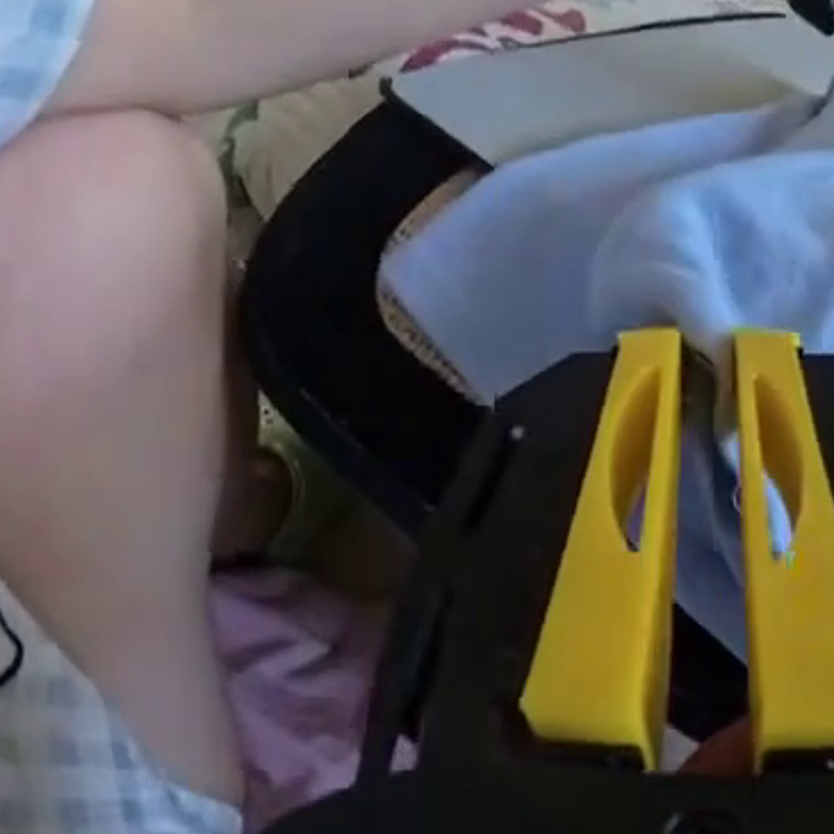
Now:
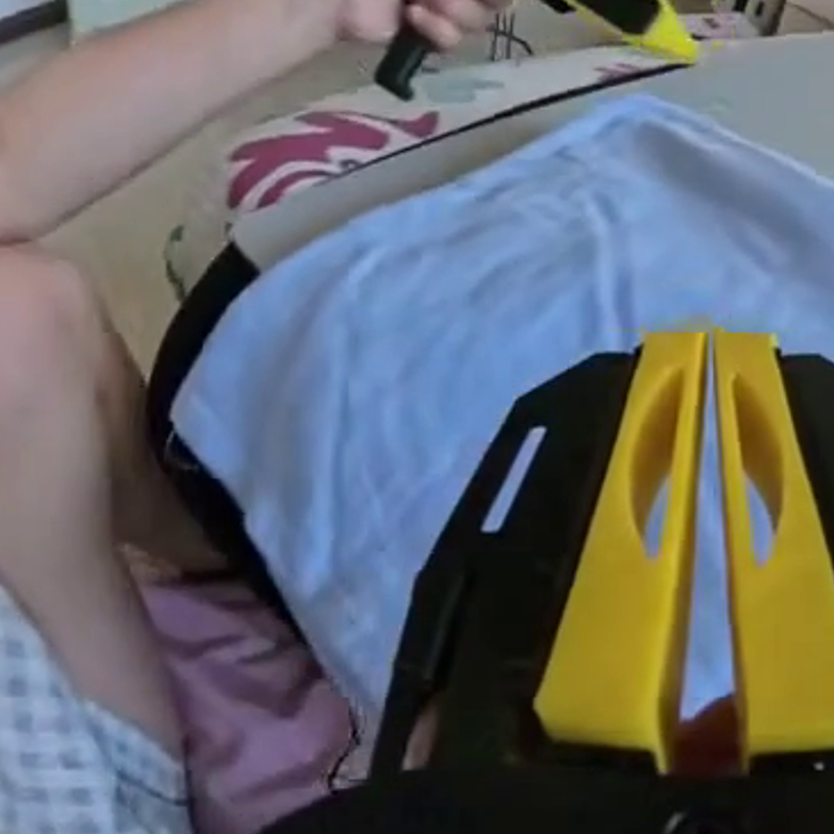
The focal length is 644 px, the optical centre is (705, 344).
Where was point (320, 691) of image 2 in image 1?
hidden
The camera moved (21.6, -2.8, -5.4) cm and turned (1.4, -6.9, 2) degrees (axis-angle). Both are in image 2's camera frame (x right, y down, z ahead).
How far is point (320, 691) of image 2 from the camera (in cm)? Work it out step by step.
Same point in image 1: hidden, so can't triangulate
Estimated depth ≈ 43.3 cm
